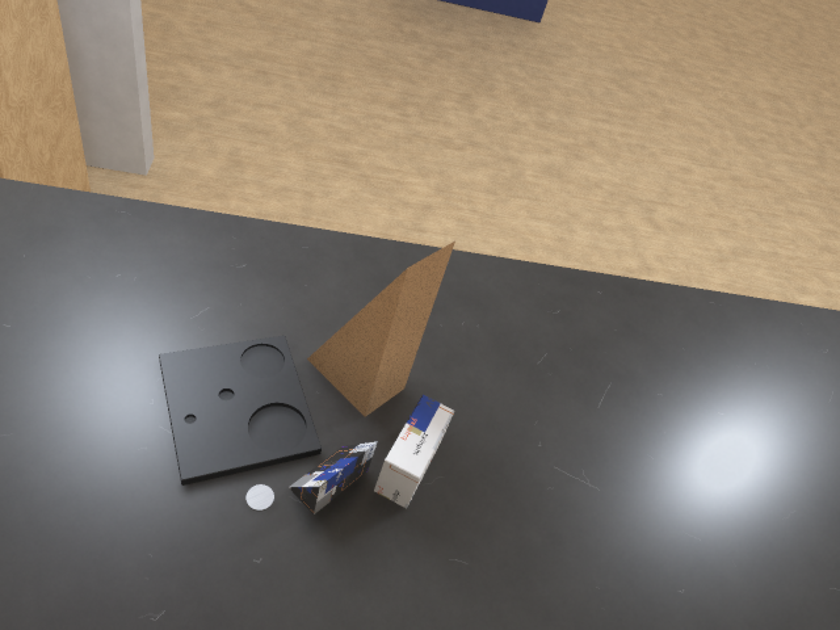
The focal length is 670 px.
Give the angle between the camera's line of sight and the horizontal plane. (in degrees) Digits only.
46
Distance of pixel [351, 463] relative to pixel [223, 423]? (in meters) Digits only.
0.12
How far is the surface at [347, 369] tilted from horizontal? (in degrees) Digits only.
90
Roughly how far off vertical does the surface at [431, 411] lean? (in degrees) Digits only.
90
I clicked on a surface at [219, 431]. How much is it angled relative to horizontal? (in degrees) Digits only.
0
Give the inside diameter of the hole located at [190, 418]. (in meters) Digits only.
0.01
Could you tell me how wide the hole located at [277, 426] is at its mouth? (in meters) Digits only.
0.05
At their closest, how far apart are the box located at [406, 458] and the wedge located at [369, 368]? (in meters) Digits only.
0.03
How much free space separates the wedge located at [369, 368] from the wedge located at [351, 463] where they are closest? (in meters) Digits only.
0.04
